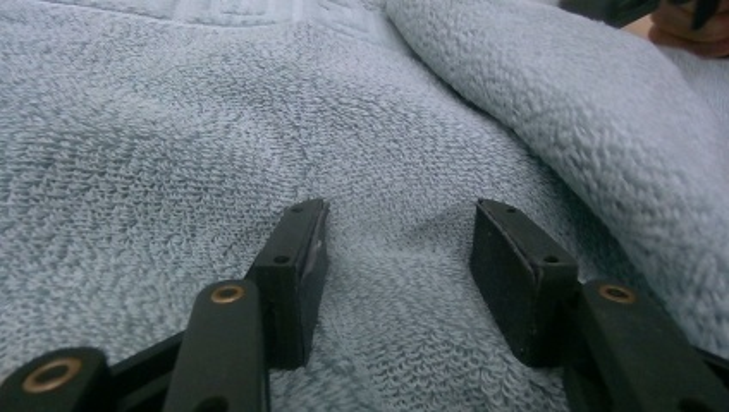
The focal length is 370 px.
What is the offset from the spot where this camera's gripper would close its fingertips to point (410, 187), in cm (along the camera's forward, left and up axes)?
(0.5, -0.4, 1.2)

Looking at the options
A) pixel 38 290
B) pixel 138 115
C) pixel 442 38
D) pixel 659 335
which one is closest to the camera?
pixel 659 335

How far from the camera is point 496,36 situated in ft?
0.510

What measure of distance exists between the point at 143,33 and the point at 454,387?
0.552 feet

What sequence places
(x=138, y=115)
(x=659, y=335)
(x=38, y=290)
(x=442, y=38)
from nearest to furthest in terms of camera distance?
(x=659, y=335) → (x=38, y=290) → (x=138, y=115) → (x=442, y=38)

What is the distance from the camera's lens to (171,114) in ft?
0.371

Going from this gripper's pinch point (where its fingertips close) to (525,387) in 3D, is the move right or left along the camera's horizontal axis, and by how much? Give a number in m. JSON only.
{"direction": "right", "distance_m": 0.023}

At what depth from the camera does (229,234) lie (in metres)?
0.096

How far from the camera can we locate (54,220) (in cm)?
8.7

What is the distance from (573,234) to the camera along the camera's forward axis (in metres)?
0.114

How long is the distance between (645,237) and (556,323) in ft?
0.117

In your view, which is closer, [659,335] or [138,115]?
[659,335]

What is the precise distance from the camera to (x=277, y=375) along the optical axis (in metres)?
0.079

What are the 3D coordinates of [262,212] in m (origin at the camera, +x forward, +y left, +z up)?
(0.101, 0.027, -0.002)

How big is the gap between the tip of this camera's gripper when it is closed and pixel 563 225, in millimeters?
52

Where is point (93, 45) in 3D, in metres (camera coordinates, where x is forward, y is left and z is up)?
(0.134, 0.098, 0.058)

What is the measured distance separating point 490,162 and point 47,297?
123 millimetres

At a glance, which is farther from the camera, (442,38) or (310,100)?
(442,38)

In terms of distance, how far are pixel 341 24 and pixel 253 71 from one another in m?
0.067

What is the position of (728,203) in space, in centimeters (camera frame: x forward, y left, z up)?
(8.5, -8.4, 0.0)

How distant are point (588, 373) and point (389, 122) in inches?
3.72

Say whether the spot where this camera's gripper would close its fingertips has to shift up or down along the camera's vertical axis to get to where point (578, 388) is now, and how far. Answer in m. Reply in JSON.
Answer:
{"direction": "down", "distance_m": 0.028}

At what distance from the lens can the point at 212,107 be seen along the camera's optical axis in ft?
0.403

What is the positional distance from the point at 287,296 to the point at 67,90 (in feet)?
0.317

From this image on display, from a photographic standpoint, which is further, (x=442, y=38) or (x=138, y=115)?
(x=442, y=38)

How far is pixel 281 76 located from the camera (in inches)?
5.52

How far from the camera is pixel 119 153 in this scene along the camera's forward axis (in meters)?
0.095
